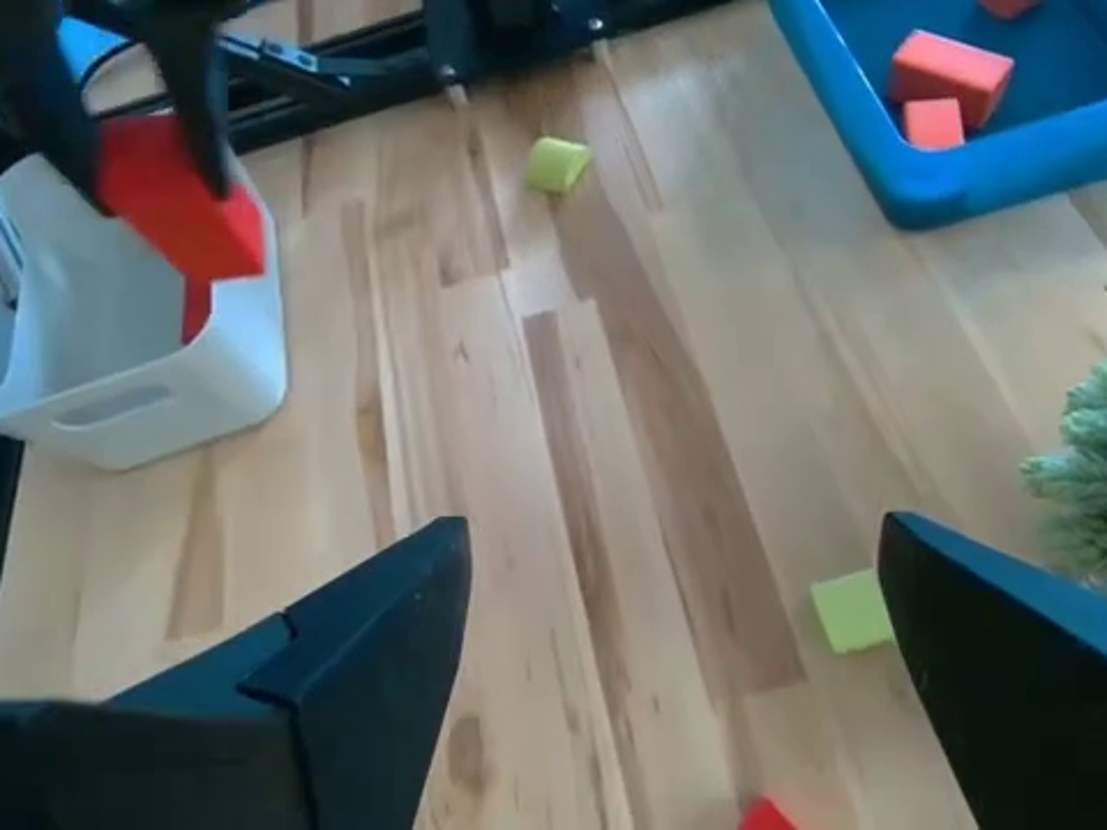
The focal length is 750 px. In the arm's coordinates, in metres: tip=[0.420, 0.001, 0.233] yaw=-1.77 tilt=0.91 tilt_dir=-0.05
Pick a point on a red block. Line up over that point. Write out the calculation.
Red block: at (944, 68)
Going straight down, the gripper lands at: (746, 748)
Error right in the image ~ 0.143 m
Error up in the image ~ 0.349 m
Image right, in the arm's axes = (cos(yaw), sin(yaw)) = (cos(-1.77), sin(-1.77)) = (-0.198, -0.980)
Image up, in the arm's axes = (-sin(yaw), cos(yaw)) = (0.980, -0.198)
Move = error right * image right + error up * image up = 0.143 * (-0.198, -0.980) + 0.349 * (0.980, -0.198) = (0.314, -0.209) m
New position = tip + move = (0.420, 0.001) + (0.314, -0.209) = (0.734, -0.208) m
Length of the move = sqrt(0.314**2 + (-0.209)**2) = 0.377 m
Already lined up (within 0.02 m)? 0.377 >= 0.02, so no
